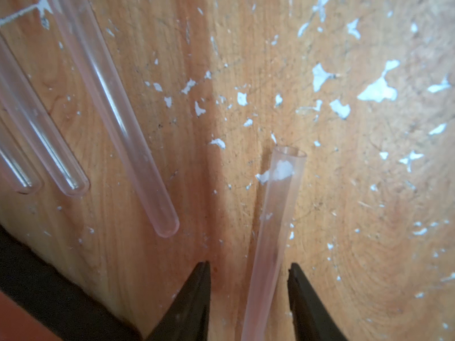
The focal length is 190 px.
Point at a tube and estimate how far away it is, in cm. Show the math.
Location: (272, 212)
Edges: (257, 241), (284, 248)
Size in the image = sqrt((284 - 257)^2 + (248 - 241)^2) = 28 px
Physical size ≈ 1.6 cm
Distance from the camera = focal length * physical size / size in the image = 190 * 1.6 / 28 = 10.9 cm
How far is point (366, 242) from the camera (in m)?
0.10
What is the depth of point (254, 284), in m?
0.12
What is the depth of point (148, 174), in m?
0.11
